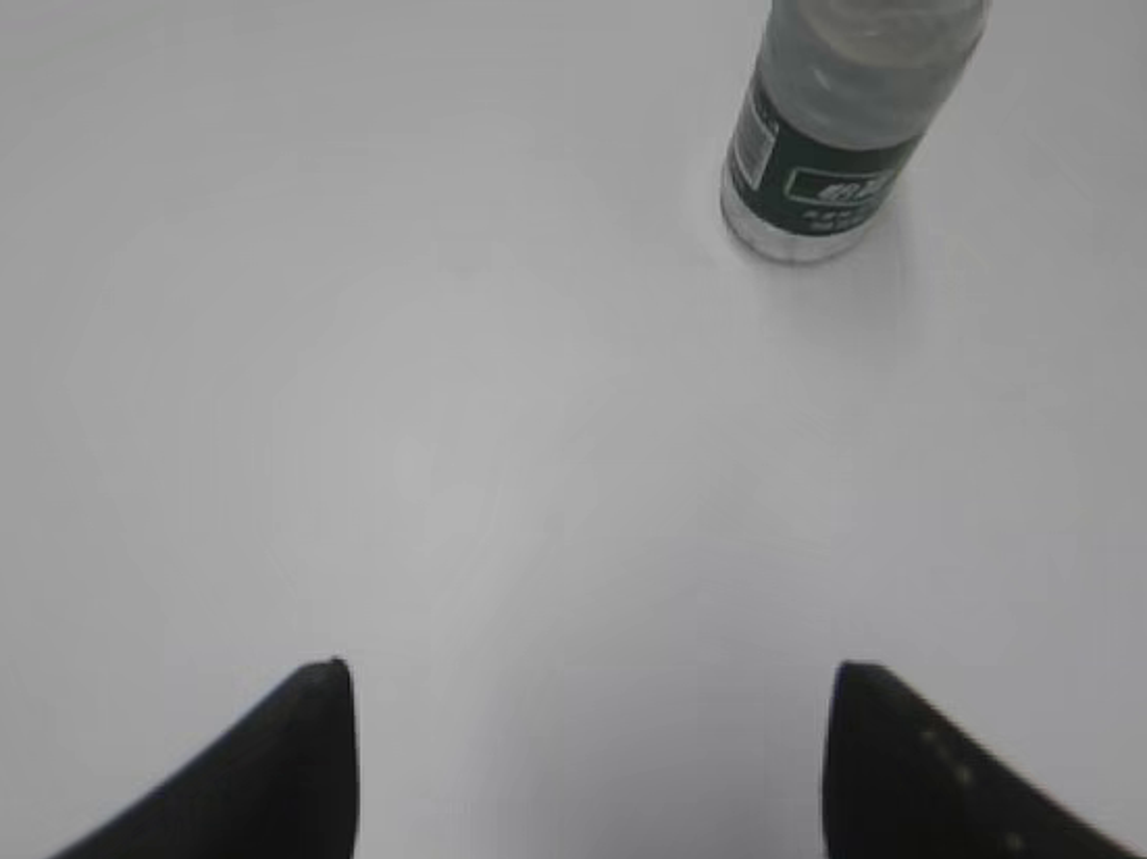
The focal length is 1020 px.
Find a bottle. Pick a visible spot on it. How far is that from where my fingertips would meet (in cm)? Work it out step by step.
Where the fingertips would meet: pixel (587, 763), depth ≈ 12.0 cm
Bottle: pixel (852, 82), depth ≈ 28.3 cm
Ahead = object depth − fingertip depth = 28.3 − 12.0 = 16.3 cm
Right of the fingertips ≈ 7.6 cm
Down from the fingertips ≈ -14.0 cm
Total distance = √(ahead² + right² + down²) = √(16.3² + 7.6² + (-14.0)²) = 22.8 cm
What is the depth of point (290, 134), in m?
0.393
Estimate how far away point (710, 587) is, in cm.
34.4
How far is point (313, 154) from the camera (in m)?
0.391
